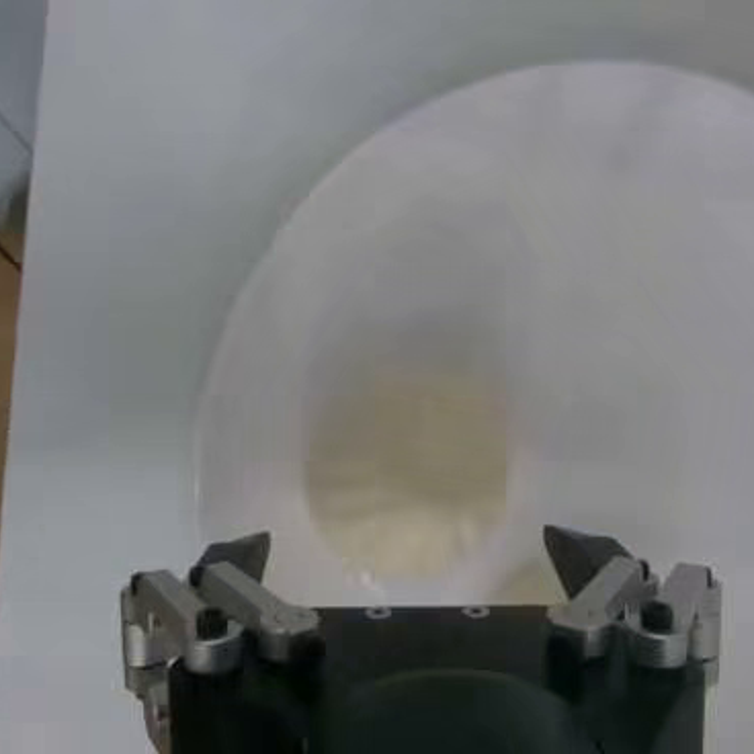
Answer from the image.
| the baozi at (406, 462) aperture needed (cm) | 8.1 |
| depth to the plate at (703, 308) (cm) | 27.9 |
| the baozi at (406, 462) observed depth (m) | 0.272 |
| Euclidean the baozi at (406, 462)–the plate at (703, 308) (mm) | 139 |
